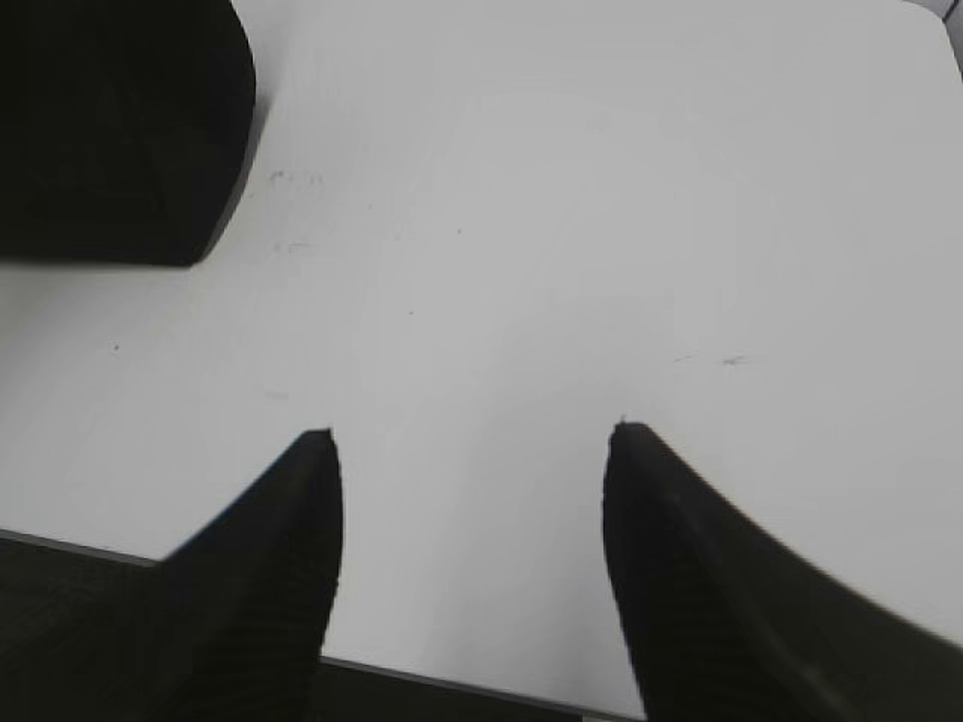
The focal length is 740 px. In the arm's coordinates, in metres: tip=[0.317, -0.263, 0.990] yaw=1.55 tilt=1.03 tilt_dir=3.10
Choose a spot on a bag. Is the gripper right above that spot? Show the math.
Bag: at (122, 122)
Going straight down, the gripper lands at: (452, 699)
Gap right in the image ≈ -0.138 m
Gap up in the image ≈ 0.200 m
Image right, in the arm's axes = (cos(yaw), sin(yaw)) = (cos(1.55), sin(1.55)) = (0.021, 1.000)
Image up, in the arm's axes = (-sin(yaw), cos(yaw)) = (-1.000, 0.021)
Move = gap right · image right + gap up · image up = -0.138 · (0.021, 1.000) + 0.200 · (-1.000, 0.021) = (-0.203, -0.134) m
New position = tip + move = (0.317, -0.263) + (-0.203, -0.134) = (0.114, -0.397) m
Distance to move = √((-0.203)² + (-0.134)²) = 0.243 m
Lined up (within 0.02 m)? 0.243 ≥ 0.02, so no
